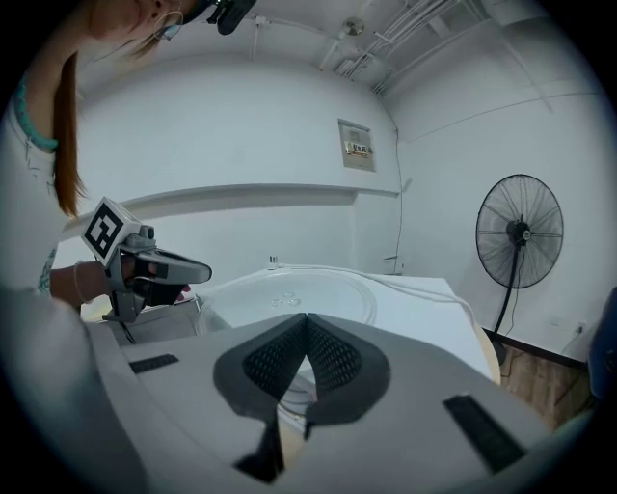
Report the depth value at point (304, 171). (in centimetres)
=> 114.7 cm
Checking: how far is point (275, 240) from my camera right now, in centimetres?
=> 124.6 cm
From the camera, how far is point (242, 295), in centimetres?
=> 25.0 cm
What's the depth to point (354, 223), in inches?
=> 60.8 in
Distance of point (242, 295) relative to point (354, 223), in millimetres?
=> 1469 mm
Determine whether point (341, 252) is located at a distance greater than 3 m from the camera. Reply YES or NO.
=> NO
